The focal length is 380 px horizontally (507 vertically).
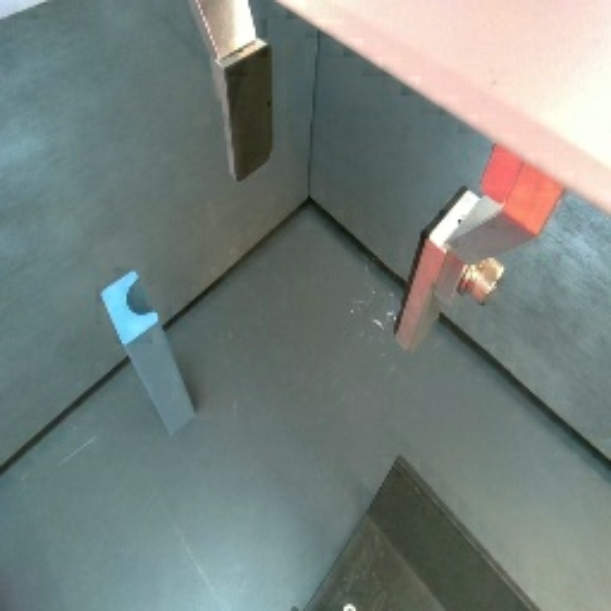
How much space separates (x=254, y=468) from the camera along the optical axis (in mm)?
284

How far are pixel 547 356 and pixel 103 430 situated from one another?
35.8 centimetres

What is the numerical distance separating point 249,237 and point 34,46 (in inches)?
7.96

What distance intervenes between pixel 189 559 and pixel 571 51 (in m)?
0.280

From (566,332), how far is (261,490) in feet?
0.829

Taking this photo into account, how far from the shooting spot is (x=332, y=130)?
15.53 inches

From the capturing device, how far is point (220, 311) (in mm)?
351

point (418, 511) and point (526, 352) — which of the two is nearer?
point (418, 511)

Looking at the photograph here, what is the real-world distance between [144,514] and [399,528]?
18.1 centimetres

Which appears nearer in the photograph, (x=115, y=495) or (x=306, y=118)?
(x=115, y=495)

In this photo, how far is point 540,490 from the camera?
27.4 centimetres

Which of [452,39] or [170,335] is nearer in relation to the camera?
[452,39]

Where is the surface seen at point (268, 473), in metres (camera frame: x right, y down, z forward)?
(-0.023, 0.094, 0.282)

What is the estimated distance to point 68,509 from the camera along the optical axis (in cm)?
27.2

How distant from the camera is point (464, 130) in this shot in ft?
1.071

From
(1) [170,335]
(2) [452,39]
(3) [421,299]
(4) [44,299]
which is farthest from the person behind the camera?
(1) [170,335]

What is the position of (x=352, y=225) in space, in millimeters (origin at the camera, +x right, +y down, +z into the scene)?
(56, -64, 387)

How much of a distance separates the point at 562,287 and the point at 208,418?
0.954 feet

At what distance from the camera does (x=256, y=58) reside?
0.117m

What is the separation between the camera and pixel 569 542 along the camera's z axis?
0.258 meters

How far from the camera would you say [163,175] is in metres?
0.331

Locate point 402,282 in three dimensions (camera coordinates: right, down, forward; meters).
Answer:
(0.102, -0.019, 0.366)

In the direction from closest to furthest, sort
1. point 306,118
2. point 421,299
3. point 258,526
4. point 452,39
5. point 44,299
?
1. point 452,39
2. point 421,299
3. point 258,526
4. point 44,299
5. point 306,118
